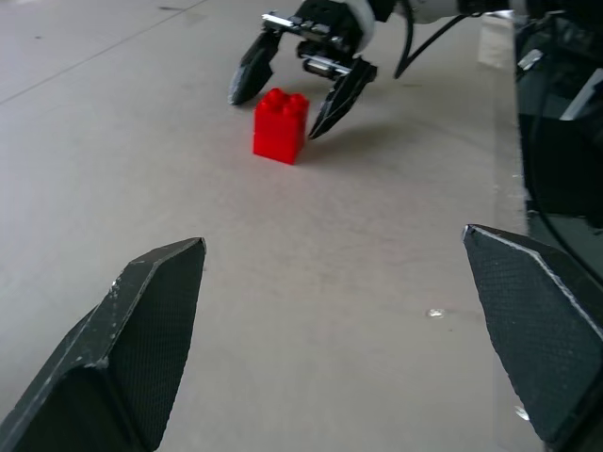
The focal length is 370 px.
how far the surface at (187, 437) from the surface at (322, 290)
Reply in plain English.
The estimated distance from the surface at (322, 290) to the surface at (187, 437) is 0.092 m.
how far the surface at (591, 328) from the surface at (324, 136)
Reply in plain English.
The estimated distance from the surface at (324, 136) to the surface at (591, 328) is 0.256 m.
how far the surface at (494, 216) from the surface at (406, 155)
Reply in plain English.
The estimated distance from the surface at (406, 155) to the surface at (494, 216) is 0.079 m.
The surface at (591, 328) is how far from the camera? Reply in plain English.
The estimated depth of the surface at (591, 328) from the camera is 0.058 m.
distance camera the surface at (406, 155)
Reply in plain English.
Seen from the camera, the surface at (406, 155) lies at a depth of 0.292 m.
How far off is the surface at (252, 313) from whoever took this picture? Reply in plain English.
The surface at (252, 313) has a depth from the camera of 0.182 m.
